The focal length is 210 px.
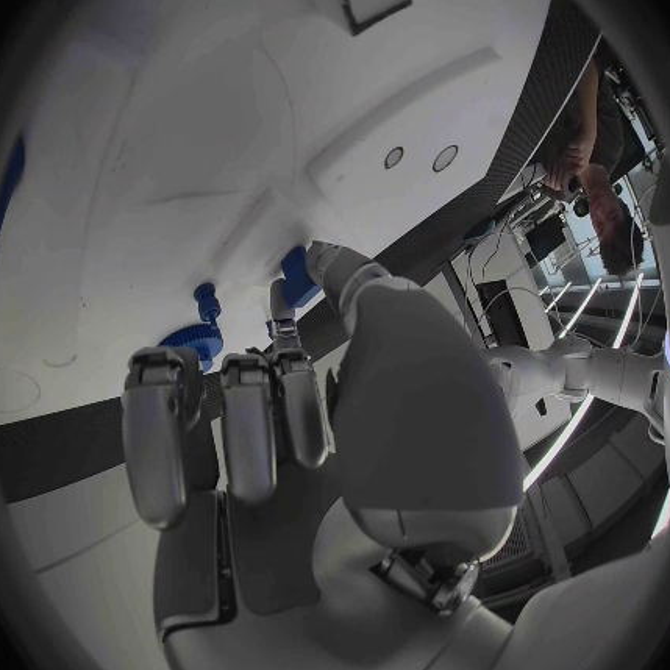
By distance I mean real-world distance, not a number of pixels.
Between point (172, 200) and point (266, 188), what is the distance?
4.2 cm

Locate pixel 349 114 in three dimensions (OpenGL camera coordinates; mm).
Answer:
(6, 76, -72)

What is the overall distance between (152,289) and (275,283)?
0.081 meters

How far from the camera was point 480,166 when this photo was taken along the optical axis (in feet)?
0.506

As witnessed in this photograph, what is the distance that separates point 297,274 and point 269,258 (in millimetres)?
19

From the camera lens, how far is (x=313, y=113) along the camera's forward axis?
6.5 centimetres

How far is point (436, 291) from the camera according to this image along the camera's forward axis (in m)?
1.197

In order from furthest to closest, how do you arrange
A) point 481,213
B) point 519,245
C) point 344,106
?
point 519,245, point 481,213, point 344,106

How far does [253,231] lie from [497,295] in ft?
2.223

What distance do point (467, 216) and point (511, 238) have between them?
101.9 cm

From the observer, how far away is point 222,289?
13.0 cm

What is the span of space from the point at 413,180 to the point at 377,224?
4.4cm

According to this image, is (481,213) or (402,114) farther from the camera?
(481,213)

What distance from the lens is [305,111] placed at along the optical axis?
0.063 m

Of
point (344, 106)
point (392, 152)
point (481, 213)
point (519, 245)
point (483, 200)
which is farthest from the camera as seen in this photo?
point (519, 245)

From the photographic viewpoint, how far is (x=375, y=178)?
0.352ft

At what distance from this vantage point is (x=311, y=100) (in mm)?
60

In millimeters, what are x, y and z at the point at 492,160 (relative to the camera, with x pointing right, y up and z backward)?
(180, 159, -168)

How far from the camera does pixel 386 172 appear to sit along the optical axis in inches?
4.18

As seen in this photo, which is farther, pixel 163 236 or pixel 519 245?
pixel 519 245

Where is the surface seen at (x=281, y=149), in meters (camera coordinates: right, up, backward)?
(-0.022, 0.062, -0.073)

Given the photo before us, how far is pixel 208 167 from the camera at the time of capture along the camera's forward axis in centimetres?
6.1

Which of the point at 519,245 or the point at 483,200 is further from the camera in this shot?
the point at 519,245
